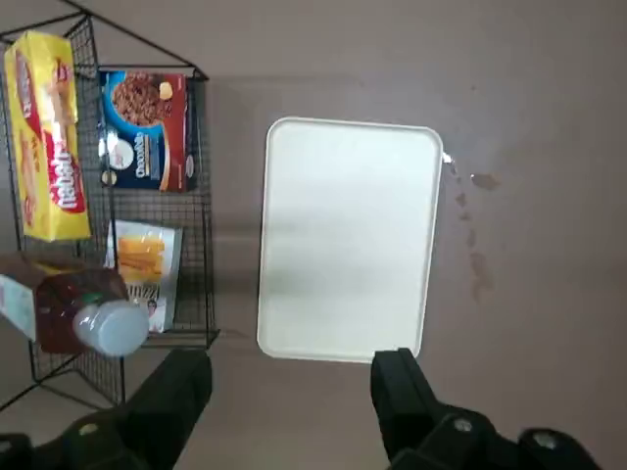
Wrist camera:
**Question:** To pick up the white tray at (342, 240), how wide is it across? Answer in meters.
**Answer:** 0.274 m

**Question:** How long is the white tray at (342, 240) in reality? Answer in meters.
**Answer:** 0.387 m

**Question:** Is the Oriental Leaf beverage at (72, 314) or is the yellow packet at (45, 137) the farther one from the camera?
**Answer:** The yellow packet

